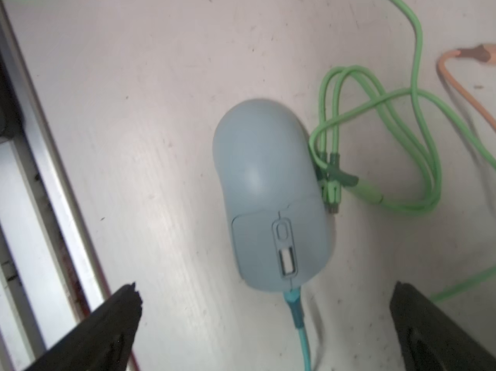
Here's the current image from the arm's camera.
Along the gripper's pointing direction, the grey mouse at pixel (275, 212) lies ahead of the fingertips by 5.1 centimetres.
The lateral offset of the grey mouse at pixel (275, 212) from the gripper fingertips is 0.4 centimetres right.
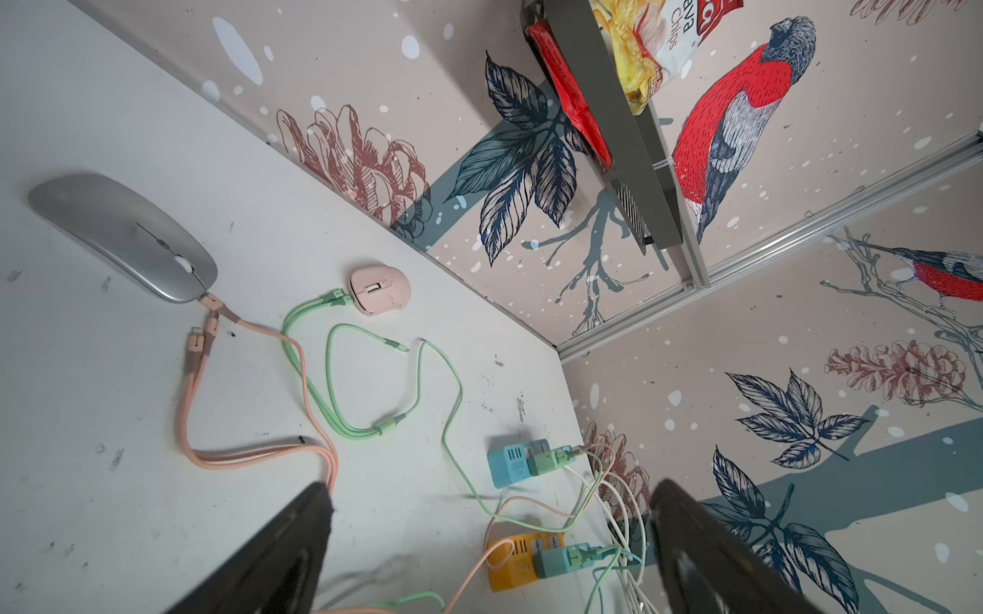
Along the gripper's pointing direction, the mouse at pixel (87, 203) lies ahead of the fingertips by 18.8 centimetres.
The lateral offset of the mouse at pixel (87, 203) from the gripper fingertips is 28.8 centimetres left.
